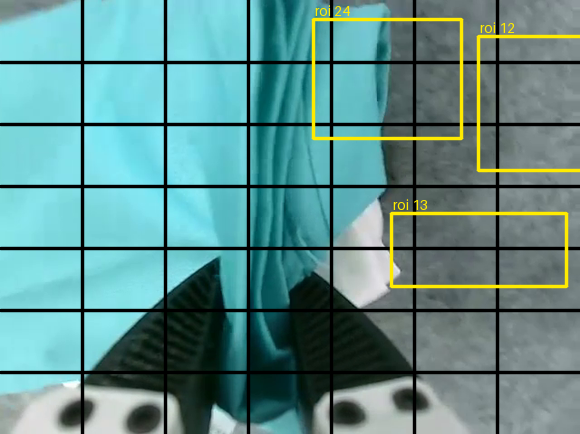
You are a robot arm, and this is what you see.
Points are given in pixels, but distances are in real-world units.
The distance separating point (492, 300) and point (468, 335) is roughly 2.3 cm.
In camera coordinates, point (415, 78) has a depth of 18.4 cm.
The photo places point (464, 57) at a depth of 17.9 cm.
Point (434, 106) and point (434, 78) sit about 1.2 cm from each other.
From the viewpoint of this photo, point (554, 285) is 19.9 cm away.
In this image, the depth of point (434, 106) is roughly 18.6 cm.
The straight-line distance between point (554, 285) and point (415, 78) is 12.0 cm.
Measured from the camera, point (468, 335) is 20.9 cm away.
